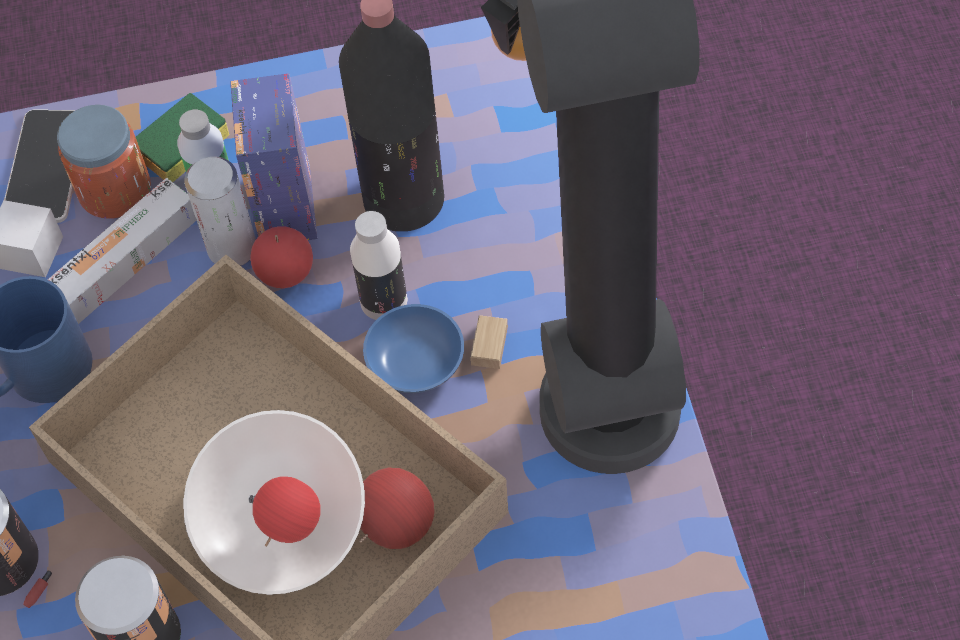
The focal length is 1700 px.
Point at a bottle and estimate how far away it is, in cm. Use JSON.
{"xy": [392, 118], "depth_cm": 164.4}
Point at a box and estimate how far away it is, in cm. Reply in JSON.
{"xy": [273, 154], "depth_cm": 167.6}
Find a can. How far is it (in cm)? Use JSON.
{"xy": [220, 209], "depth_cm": 170.2}
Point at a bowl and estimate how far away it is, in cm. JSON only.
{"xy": [414, 348], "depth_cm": 173.3}
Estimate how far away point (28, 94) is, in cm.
287.2
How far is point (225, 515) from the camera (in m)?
1.608
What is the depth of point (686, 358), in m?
2.556
